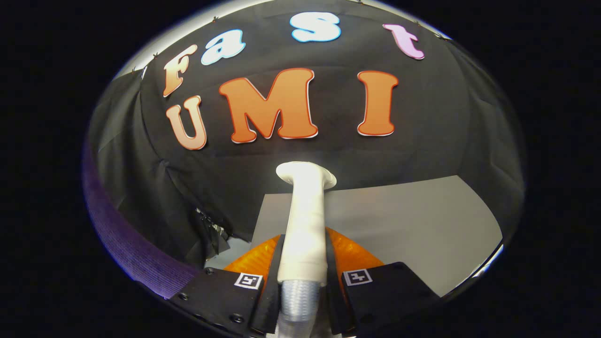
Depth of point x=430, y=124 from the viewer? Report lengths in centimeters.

47.4 cm

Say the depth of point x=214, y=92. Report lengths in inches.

19.9 in

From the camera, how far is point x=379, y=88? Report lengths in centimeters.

42.8 cm

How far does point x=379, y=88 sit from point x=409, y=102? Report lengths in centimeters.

15.0 cm

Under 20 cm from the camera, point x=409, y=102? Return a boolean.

False

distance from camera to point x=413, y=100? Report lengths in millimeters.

431 mm

